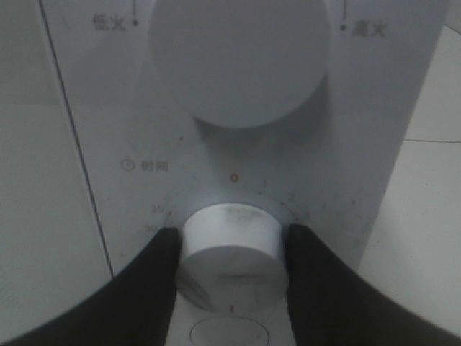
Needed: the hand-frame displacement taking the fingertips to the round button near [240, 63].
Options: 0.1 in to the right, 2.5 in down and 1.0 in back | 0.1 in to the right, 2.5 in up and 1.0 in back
0.1 in to the right, 2.5 in up and 1.0 in back
